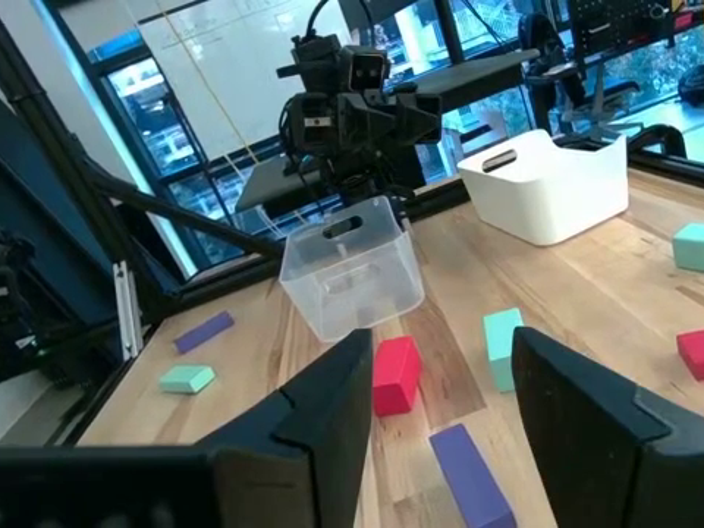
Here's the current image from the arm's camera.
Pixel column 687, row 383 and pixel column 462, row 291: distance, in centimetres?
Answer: About 24.0 cm
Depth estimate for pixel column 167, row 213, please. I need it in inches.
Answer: About 29.2 in
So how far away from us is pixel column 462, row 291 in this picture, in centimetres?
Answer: About 49.3 cm
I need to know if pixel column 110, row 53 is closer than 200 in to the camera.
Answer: Yes
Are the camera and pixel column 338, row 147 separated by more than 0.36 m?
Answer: Yes
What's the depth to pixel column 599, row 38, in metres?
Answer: About 2.197 m
